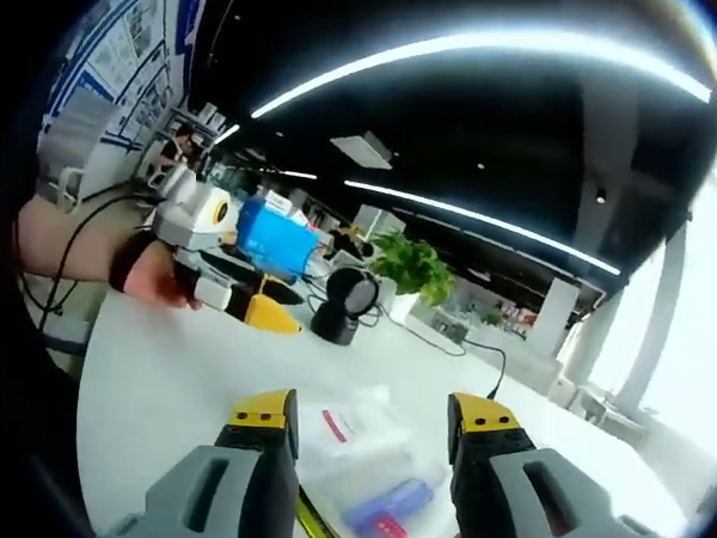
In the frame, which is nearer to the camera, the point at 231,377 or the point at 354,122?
the point at 231,377

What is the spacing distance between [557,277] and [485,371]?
16.420 ft

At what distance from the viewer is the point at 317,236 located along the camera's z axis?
0.746 meters

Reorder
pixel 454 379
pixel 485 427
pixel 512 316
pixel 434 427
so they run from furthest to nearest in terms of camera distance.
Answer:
pixel 512 316 → pixel 454 379 → pixel 434 427 → pixel 485 427

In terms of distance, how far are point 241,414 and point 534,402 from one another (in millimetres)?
871

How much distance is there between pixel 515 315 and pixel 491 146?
4023mm

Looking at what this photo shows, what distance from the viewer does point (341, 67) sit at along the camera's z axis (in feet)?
6.753

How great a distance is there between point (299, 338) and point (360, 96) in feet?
11.191

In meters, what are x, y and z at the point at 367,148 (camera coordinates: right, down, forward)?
(0.113, -1.965, 3.820)

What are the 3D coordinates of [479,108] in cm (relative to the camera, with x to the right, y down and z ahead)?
(117.7, -164.5, 196.6)

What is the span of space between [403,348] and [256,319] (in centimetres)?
46.8

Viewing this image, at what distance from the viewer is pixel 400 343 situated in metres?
0.623

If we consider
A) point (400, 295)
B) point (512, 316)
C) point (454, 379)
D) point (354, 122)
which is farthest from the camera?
point (512, 316)

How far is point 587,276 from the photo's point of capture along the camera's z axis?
334.3 centimetres

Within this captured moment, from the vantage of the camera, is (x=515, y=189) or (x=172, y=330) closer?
(x=172, y=330)

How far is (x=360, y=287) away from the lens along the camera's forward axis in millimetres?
423

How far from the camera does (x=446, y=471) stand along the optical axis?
0.582 feet

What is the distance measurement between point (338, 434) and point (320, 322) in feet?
0.862

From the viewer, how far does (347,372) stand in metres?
0.337

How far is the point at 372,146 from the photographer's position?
12.115 feet

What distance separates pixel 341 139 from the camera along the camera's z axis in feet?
12.823

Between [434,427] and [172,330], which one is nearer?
[172,330]

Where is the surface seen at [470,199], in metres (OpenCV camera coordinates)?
(1.819, -1.167, 3.776)
